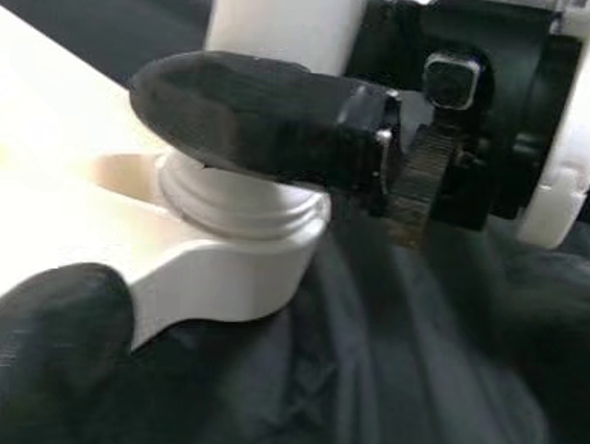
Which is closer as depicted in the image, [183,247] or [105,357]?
[105,357]

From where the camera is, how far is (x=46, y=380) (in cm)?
6.6

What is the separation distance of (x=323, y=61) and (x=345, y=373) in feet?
0.303

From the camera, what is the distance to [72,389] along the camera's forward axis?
0.232 feet

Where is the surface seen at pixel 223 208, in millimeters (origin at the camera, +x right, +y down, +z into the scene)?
(-20, -4, 173)

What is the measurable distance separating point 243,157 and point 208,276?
0.174 feet

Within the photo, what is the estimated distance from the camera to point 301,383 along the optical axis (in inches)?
7.18

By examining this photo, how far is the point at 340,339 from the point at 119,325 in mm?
121

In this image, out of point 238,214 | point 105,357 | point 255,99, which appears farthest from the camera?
point 238,214

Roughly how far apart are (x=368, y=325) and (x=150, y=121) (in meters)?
0.102

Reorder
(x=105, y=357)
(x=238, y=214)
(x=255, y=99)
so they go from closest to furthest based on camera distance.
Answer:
(x=105, y=357) → (x=255, y=99) → (x=238, y=214)

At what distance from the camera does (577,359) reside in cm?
7.7

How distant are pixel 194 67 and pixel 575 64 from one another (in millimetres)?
80

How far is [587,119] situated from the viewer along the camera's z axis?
0.412 feet

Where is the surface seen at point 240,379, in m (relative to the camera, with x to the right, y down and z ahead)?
(-0.016, 0.045, 0.178)

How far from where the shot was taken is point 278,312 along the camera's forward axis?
0.202 m

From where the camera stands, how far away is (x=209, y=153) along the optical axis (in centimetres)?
14.3

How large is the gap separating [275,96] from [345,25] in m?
0.036

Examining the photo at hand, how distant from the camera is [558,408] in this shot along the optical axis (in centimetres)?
8.0

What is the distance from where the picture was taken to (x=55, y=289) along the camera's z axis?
0.080 meters

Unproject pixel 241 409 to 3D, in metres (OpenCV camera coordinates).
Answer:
(-0.015, 0.052, 0.170)

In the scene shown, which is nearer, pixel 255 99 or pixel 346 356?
pixel 255 99

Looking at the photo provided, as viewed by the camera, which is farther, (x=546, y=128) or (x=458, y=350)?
(x=458, y=350)
